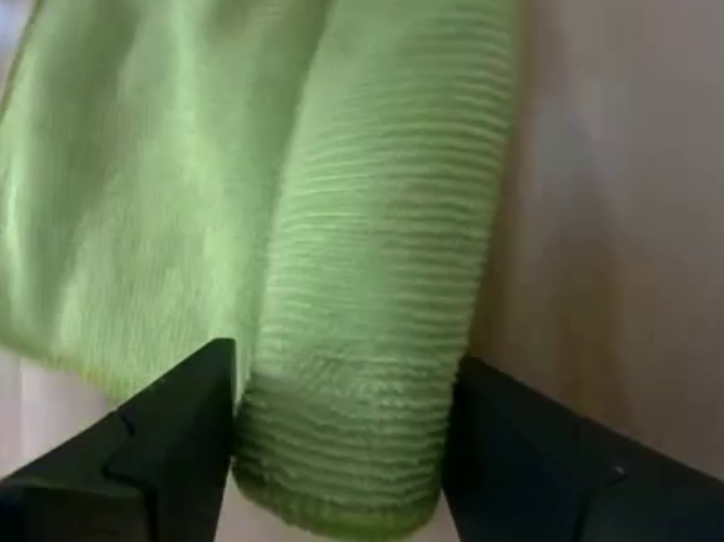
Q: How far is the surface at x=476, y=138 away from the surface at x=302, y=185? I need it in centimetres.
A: Approx. 2.9 cm.
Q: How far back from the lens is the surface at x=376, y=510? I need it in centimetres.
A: Approx. 8.6 cm.
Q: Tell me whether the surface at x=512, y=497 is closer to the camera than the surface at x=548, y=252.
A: Yes.
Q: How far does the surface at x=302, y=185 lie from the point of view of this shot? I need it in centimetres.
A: Approx. 9.9 cm.
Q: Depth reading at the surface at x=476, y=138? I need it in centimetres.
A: Approx. 9.6 cm.
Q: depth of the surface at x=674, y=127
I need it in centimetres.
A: Approx. 10.8 cm.
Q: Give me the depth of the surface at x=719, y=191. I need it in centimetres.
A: Approx. 10.5 cm.
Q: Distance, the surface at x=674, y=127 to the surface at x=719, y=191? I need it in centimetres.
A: Approx. 1.3 cm.
